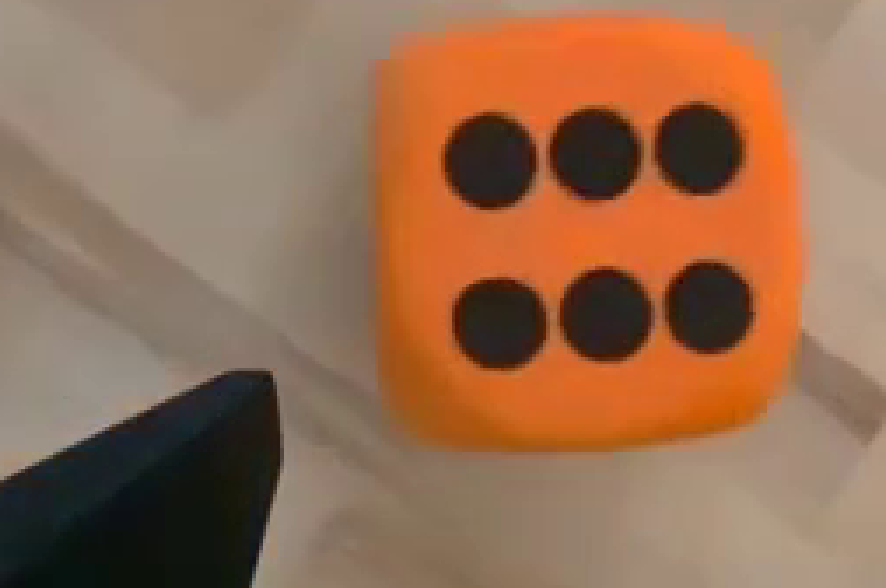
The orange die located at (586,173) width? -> 7.6 centimeters.
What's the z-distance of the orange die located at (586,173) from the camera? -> 20.3 centimeters.
